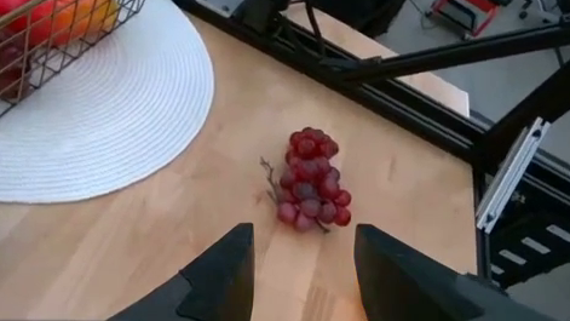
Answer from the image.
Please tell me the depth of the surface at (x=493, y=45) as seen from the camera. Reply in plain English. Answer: In camera coordinates, the surface at (x=493, y=45) has a depth of 45.6 cm.
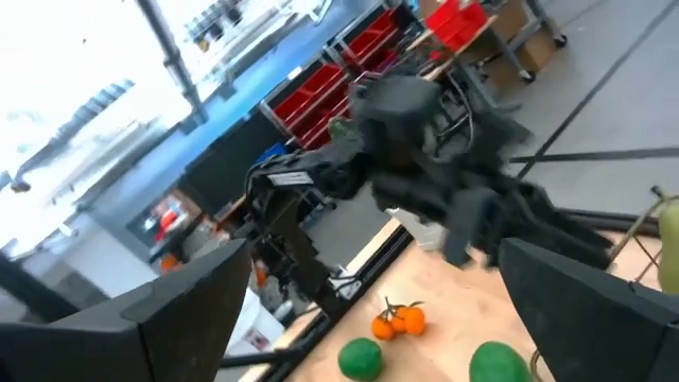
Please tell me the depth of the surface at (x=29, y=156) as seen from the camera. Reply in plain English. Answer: In camera coordinates, the surface at (x=29, y=156) has a depth of 332.7 cm.
